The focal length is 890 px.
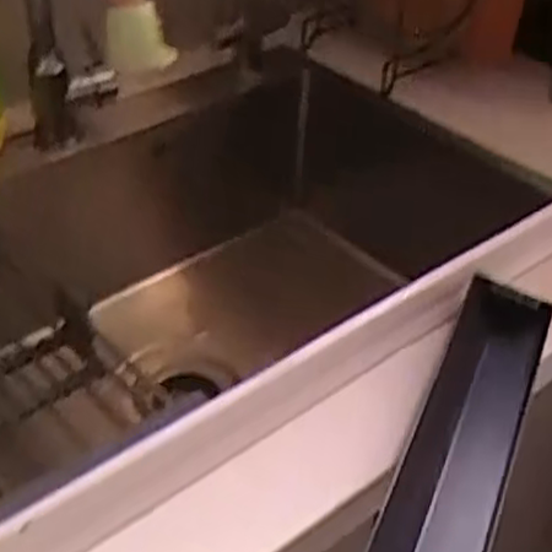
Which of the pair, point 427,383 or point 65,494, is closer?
point 65,494

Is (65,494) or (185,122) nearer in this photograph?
(65,494)

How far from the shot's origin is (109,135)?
0.931 meters

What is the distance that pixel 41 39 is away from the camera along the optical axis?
32.50 inches

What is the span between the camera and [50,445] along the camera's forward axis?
0.697 m

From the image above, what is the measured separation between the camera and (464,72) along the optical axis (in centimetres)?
96.9

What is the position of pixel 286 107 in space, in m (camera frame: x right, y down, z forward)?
(0.012, -0.197, 1.053)

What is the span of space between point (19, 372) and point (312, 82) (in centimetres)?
48.4

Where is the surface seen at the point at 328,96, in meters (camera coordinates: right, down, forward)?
(0.059, -0.205, 1.031)

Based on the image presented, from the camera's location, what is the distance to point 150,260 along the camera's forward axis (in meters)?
1.005

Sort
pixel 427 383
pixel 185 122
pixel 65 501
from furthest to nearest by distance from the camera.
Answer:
1. pixel 185 122
2. pixel 427 383
3. pixel 65 501

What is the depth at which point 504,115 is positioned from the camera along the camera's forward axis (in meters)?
1.007

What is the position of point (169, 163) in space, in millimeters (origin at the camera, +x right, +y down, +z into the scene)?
(-119, -125, 996)

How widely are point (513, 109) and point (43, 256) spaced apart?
533 mm

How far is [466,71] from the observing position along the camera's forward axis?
38.20 inches

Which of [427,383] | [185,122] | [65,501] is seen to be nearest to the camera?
[65,501]

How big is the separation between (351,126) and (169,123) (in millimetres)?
239

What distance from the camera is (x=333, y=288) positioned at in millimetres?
1090

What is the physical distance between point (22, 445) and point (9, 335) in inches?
7.76

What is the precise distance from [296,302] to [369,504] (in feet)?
1.760

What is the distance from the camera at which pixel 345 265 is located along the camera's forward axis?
106.3 cm

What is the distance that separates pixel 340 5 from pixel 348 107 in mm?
192
